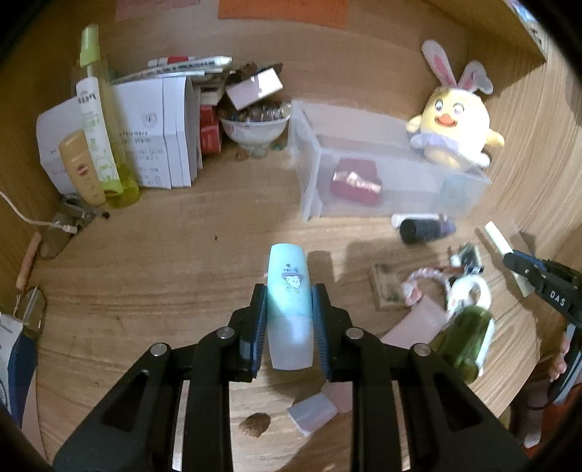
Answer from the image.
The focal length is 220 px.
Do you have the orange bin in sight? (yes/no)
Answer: no
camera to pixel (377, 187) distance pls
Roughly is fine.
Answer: ~8 inches
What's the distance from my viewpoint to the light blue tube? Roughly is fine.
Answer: ~4 inches
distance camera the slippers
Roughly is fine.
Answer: not in this picture
